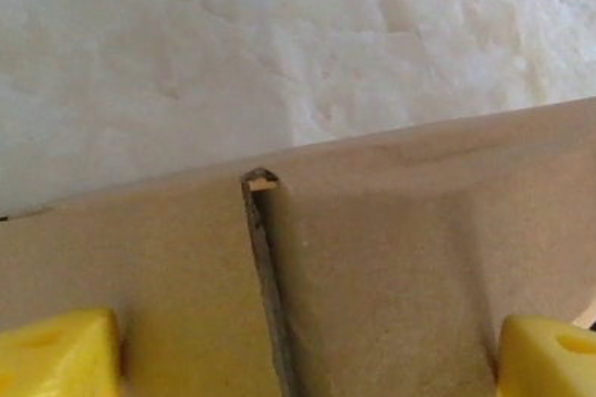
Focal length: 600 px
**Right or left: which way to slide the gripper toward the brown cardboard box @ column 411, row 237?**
Right.

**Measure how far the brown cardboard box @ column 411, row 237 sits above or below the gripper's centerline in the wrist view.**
21 mm up.

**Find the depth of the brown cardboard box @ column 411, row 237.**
84 mm.

